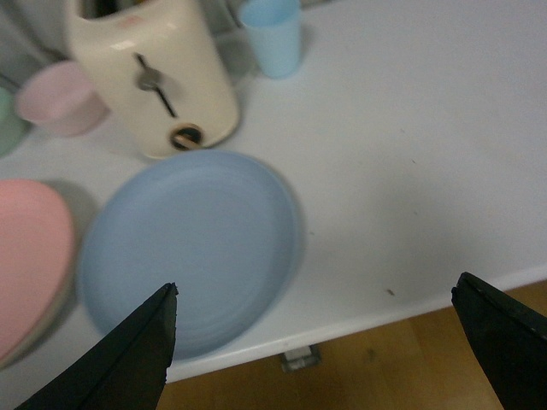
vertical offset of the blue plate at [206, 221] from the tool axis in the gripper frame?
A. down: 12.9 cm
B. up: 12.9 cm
A. down: 12.9 cm
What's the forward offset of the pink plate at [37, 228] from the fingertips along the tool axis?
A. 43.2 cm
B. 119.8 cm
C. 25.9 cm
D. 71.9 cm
C. 25.9 cm
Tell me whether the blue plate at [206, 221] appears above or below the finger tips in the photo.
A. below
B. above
B. above
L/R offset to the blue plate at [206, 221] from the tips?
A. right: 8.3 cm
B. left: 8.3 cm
B. left: 8.3 cm
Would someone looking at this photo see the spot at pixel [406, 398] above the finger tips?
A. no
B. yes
A. no
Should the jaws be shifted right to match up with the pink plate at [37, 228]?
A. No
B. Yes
A. No
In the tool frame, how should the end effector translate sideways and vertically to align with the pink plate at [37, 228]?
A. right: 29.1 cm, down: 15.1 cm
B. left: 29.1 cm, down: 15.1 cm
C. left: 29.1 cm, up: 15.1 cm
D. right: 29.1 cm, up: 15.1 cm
B. left: 29.1 cm, down: 15.1 cm
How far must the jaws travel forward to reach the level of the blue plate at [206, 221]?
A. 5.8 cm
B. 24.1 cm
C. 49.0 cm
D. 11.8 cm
B. 24.1 cm
